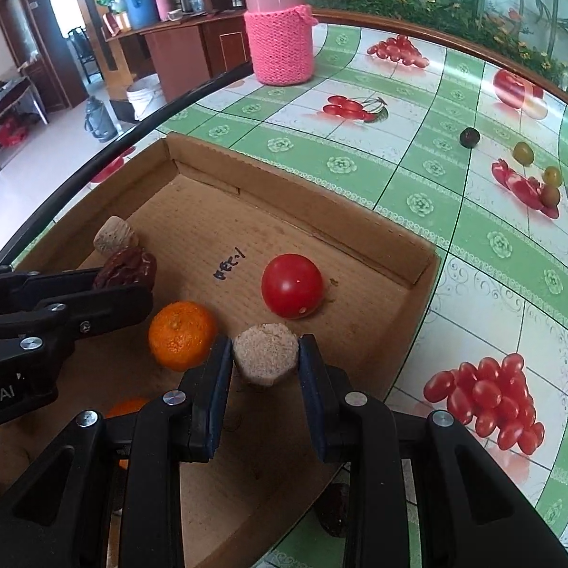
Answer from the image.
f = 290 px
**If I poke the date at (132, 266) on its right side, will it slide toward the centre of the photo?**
no

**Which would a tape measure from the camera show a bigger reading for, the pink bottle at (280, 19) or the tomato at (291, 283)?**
the pink bottle

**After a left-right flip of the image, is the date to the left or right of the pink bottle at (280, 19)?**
right

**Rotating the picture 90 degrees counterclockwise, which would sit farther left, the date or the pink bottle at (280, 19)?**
the pink bottle

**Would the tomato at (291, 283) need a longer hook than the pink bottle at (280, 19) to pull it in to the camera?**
no

